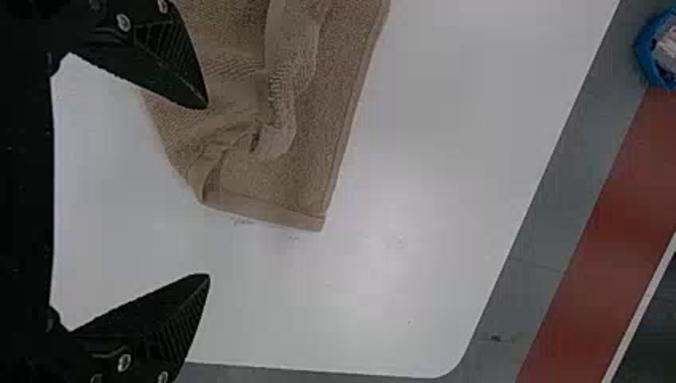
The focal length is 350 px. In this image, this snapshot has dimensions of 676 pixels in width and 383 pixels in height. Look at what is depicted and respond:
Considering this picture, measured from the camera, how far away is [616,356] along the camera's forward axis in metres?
2.208

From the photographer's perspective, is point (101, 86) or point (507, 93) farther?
point (507, 93)

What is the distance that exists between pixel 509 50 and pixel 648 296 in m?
2.664

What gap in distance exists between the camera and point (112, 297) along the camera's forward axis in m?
0.268

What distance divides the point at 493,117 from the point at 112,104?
341mm

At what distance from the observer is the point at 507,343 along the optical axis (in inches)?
68.97

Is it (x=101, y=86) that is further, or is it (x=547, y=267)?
(x=547, y=267)

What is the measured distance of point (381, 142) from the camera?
1.057ft

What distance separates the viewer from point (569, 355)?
2006 mm

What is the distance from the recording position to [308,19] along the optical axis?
0.838 ft

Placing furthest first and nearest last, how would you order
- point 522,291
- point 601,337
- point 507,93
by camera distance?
point 601,337 > point 522,291 > point 507,93

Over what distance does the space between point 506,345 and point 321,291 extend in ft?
5.885

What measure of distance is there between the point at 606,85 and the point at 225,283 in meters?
1.919

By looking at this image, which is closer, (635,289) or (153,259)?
(153,259)

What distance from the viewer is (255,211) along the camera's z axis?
28.8 centimetres

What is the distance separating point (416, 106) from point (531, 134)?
15.5 cm

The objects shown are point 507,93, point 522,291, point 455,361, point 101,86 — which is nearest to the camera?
point 101,86

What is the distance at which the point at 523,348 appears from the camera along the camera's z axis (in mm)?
1821

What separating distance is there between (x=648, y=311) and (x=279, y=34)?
297.6 cm

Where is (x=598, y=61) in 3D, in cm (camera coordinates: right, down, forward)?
(113.6, -57.2, 152.4)

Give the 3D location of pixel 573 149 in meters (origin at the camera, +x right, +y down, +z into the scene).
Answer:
(1.067, -0.190, 1.592)

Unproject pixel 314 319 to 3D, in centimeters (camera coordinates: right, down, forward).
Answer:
(-2.8, 12.8, 34.1)

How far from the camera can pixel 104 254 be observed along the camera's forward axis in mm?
259
